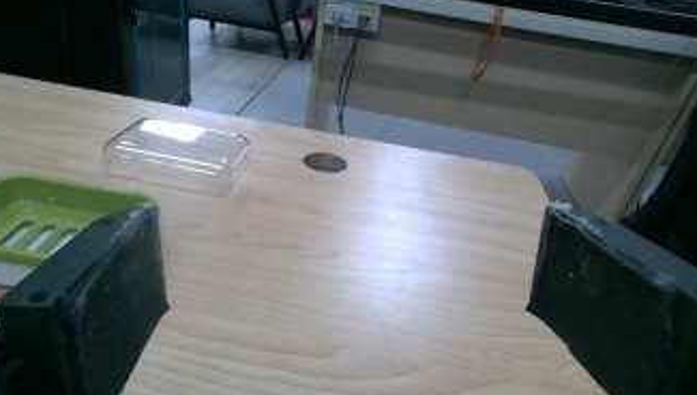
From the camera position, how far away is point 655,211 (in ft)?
4.173

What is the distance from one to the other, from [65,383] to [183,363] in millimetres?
219

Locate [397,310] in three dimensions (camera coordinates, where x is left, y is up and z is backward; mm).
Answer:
(-34, -80, -331)

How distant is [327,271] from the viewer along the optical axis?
13.95 inches

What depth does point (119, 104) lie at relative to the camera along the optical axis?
1.882ft

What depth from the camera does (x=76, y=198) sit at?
34.6 cm

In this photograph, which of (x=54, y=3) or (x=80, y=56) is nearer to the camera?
(x=54, y=3)

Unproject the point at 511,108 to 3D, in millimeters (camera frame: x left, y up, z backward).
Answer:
(-524, 287, -1547)

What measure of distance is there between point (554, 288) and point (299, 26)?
3.509 metres

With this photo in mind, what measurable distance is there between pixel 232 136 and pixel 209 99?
2195 mm

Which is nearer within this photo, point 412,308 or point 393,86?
point 412,308

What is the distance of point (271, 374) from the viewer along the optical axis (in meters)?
0.266

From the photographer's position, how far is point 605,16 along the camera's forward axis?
1.235 m

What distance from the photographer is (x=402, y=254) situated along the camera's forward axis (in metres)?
0.389

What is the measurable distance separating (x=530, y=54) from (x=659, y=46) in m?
0.339

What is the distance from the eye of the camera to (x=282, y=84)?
114.41 inches

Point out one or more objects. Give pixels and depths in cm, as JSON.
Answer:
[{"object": "lid", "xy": [179, 153], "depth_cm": 43.8}, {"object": "dish", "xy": [7, 220], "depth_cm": 33.2}]

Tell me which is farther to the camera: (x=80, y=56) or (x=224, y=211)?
(x=80, y=56)
